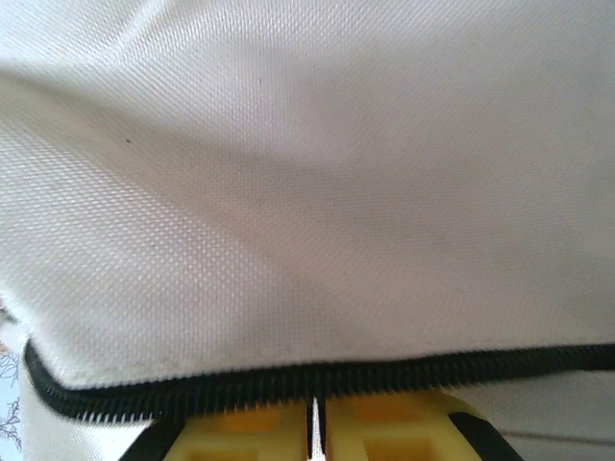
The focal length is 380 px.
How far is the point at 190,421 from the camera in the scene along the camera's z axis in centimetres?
6.1

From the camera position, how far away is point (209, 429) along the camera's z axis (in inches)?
2.34

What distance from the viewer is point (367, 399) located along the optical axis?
2.66 inches

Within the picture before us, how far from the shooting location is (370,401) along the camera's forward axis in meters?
0.067

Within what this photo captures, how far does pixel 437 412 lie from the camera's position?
63mm

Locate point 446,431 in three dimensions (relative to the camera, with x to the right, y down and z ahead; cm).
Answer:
(2.1, 3.1, 5.8)

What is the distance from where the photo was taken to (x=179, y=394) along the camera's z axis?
60 millimetres

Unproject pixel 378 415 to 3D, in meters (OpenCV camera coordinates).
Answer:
(0.012, 0.032, 0.064)

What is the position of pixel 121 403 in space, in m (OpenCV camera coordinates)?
(-0.030, 0.028, 0.059)

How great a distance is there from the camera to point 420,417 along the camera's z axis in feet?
0.203

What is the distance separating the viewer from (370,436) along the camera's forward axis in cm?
5.8

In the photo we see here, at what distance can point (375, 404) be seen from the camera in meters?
0.067
